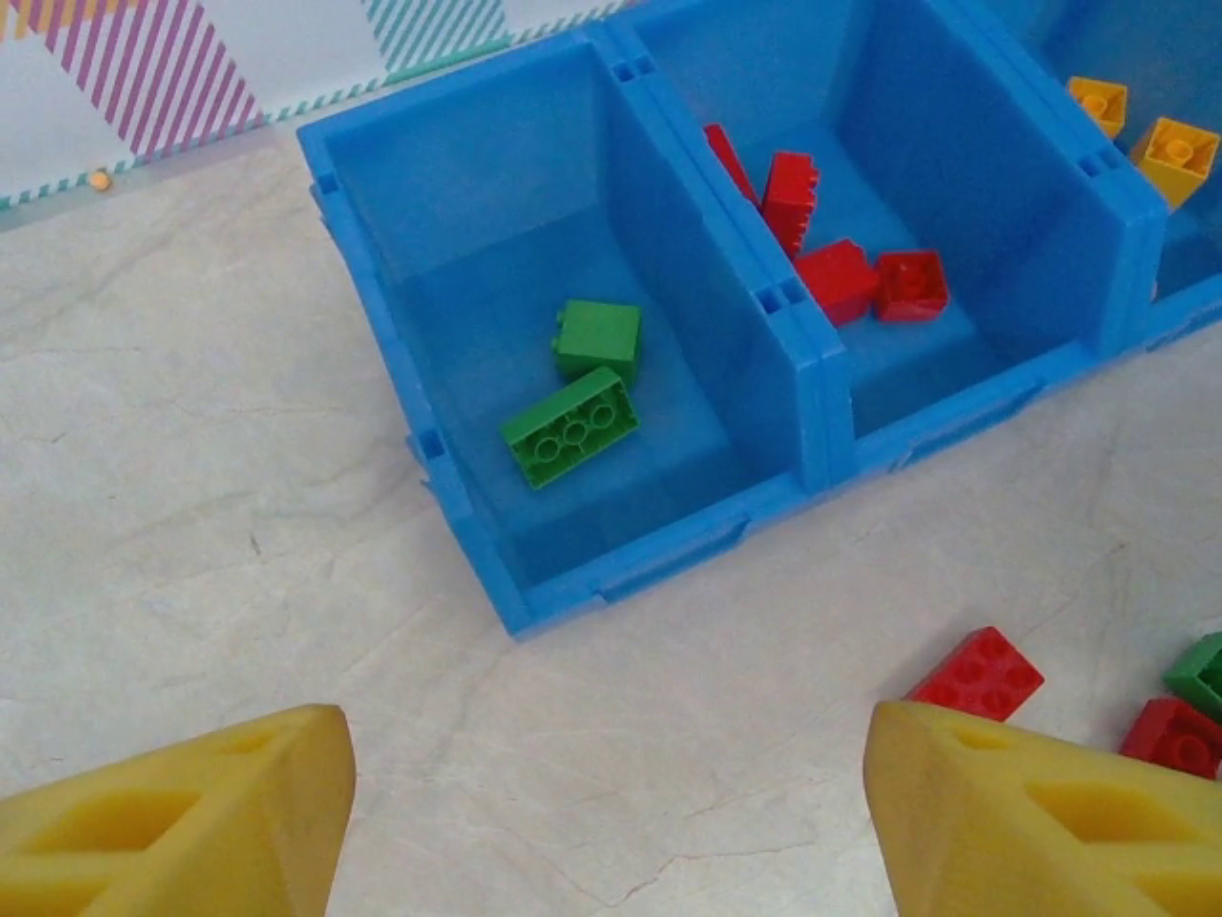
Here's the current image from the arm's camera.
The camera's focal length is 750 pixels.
### Which way, right or left, is the correct direction to pan the camera to centre the blue bin @ (1156, 48)?
right

### If tape were laid horizontally from the left edge of the picture, which would it reach using less tape, the red lego @ (986, 679) or the green lego @ (600, 333)?
the green lego

